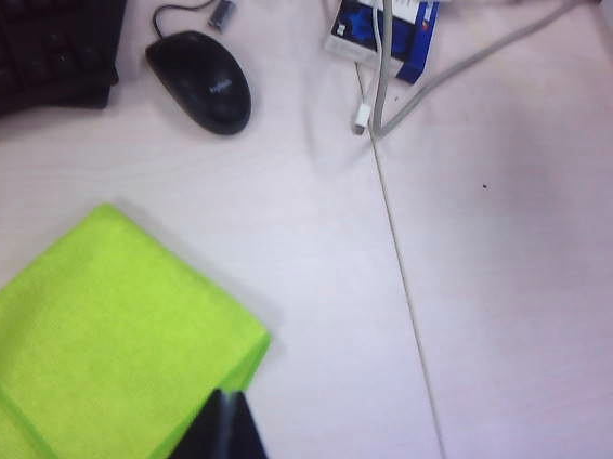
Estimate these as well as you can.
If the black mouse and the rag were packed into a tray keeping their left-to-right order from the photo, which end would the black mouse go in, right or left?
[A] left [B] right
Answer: [B] right
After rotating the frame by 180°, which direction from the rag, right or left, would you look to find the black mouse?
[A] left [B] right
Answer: [A] left
